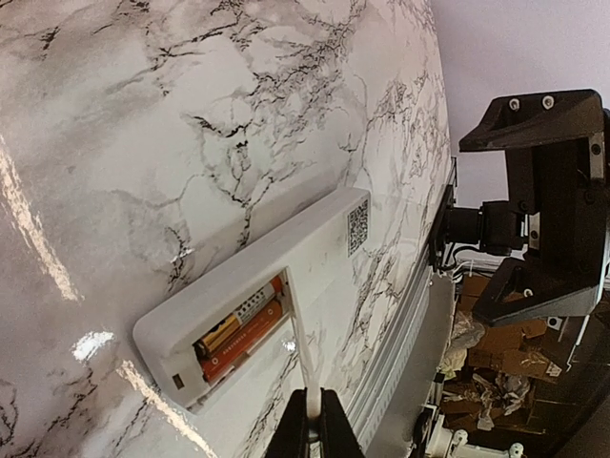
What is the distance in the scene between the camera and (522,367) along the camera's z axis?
238.5cm

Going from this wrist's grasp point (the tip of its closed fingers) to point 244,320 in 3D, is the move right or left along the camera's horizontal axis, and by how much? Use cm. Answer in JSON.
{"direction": "left", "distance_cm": 2.4}

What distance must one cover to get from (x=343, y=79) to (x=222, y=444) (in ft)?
0.731

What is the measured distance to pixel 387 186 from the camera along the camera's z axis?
0.921ft

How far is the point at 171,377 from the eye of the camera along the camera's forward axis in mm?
83

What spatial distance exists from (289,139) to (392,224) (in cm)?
17.4

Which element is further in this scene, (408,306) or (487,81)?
(487,81)

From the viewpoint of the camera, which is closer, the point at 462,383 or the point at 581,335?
the point at 581,335

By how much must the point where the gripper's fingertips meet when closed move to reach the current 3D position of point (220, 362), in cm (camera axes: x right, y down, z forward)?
(-3.1, -1.2, 0.4)

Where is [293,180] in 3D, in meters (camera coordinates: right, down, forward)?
(-0.009, -0.028, 0.160)

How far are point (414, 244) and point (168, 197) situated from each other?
328 millimetres

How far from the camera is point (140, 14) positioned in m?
0.078

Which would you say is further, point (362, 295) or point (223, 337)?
point (362, 295)

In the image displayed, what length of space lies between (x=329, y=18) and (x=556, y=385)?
375.8cm

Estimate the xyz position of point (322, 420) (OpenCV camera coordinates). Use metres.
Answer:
(0.003, 0.047, 0.074)

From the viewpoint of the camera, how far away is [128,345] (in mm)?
90

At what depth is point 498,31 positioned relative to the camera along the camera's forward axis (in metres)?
0.462

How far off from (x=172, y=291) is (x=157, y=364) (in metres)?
0.029

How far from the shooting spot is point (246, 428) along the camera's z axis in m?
0.142

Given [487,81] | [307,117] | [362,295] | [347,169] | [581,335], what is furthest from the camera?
[581,335]

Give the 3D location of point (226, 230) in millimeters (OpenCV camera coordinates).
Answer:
(-34, -2, 125)

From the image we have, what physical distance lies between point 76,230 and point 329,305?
15.9 centimetres

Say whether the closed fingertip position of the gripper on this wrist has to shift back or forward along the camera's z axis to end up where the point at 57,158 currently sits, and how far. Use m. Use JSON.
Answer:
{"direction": "back", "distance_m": 0.026}

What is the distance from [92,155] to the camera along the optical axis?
7.6cm

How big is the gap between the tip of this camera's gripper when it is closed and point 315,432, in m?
0.016

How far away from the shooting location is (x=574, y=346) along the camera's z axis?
577 mm

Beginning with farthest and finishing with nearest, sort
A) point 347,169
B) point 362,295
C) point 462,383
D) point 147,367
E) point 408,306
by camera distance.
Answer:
1. point 462,383
2. point 408,306
3. point 362,295
4. point 347,169
5. point 147,367
